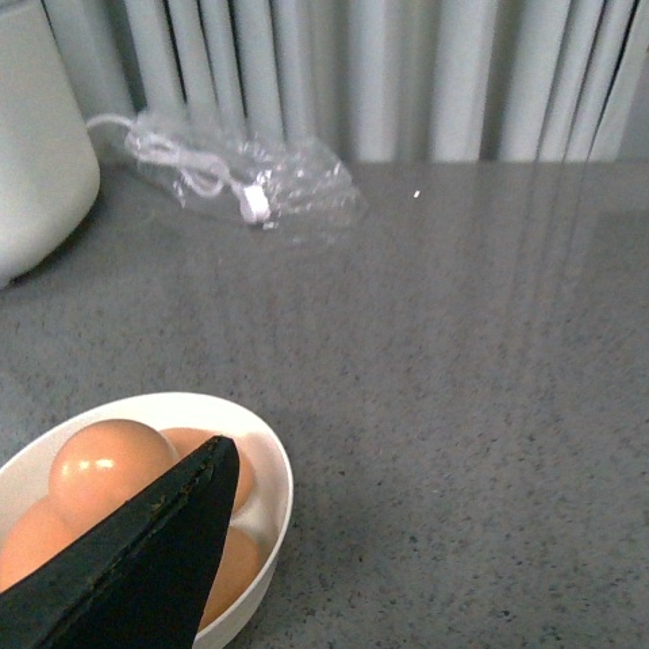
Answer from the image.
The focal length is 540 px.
The white kitchen appliance lies ahead of the gripper tips, along the gripper axis, by 11.1 inches.
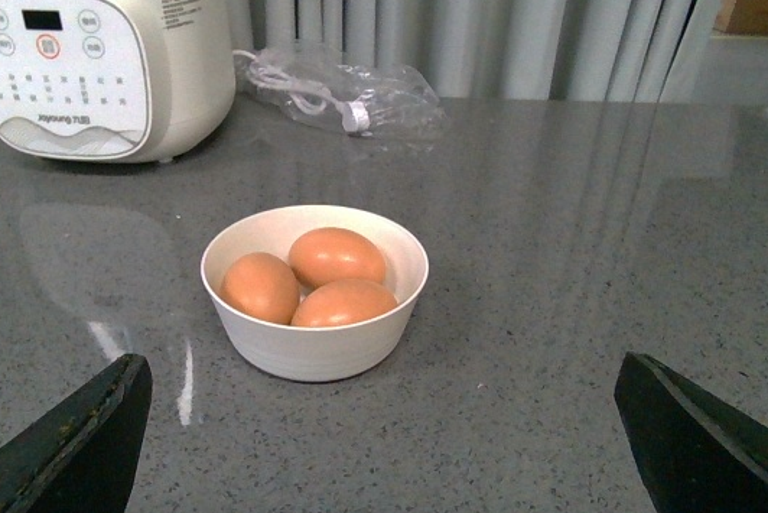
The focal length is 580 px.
The white kitchen appliance lies ahead of the gripper tips, along the gripper axis, by 14.5 inches.
